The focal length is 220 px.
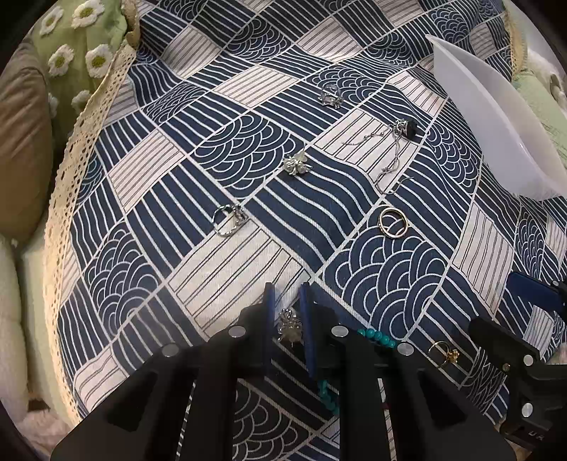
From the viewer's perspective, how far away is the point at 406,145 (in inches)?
6.31

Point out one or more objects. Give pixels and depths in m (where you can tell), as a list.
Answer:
- black pendant [396, 149]: 0.159 m
- small silver flower brooch [290, 326]: 0.118 m
- silver ring [228, 220]

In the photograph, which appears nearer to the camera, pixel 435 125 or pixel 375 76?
pixel 435 125

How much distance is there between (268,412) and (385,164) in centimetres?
19.5

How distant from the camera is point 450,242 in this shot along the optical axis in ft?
0.42

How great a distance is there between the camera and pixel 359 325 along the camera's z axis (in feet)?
0.39

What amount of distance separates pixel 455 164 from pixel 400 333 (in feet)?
0.54

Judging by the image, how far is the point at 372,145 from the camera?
16.0 cm

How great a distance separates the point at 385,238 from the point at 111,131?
1.014 feet

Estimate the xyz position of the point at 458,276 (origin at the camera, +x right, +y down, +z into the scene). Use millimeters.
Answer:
(130, 30, 120)

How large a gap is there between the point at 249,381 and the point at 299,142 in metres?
0.17

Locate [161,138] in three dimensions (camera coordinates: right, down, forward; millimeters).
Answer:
(-120, -96, 177)

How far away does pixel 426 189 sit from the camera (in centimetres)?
14.3

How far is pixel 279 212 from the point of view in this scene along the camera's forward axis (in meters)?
0.14

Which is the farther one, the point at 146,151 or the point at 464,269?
the point at 146,151

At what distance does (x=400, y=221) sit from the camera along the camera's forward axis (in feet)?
0.45

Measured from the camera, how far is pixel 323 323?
84mm

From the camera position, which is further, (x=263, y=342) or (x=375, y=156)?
(x=375, y=156)
